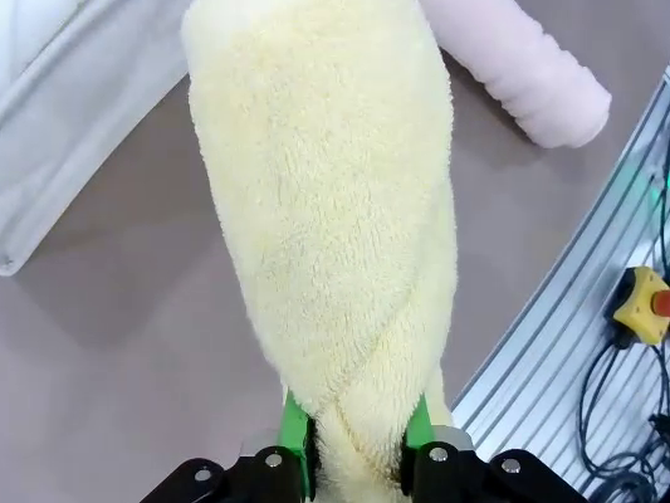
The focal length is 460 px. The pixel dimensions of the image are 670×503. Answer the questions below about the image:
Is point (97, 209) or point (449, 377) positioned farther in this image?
point (449, 377)

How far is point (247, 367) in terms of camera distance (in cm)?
31.2

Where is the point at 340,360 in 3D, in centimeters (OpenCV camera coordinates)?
(0.1, 2.7, 11.2)

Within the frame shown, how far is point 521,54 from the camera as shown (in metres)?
0.287

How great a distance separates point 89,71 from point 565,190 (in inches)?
14.41

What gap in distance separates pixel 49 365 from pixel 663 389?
765 millimetres

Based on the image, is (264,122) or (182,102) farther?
(182,102)

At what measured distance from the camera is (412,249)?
0.112 m

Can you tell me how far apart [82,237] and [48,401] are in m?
0.129

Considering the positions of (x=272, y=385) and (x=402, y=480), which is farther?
(x=272, y=385)

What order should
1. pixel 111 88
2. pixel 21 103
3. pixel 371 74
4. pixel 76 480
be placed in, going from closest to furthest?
pixel 371 74, pixel 21 103, pixel 111 88, pixel 76 480

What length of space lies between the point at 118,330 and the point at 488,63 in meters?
0.329

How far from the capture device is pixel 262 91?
4.08 inches

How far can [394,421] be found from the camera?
11.3cm

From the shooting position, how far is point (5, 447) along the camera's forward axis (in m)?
0.275

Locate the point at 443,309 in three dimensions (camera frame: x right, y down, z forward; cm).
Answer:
(2.9, 1.6, 12.1)

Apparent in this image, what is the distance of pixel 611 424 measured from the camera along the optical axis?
0.522m

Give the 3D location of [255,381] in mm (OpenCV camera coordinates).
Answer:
(-57, 92, 312)

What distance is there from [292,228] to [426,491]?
6.9 cm

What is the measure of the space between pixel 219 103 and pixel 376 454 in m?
0.100

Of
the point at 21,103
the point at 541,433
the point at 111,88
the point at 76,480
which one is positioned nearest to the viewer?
the point at 21,103

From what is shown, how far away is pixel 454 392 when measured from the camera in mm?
334

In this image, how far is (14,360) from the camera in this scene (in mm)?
282
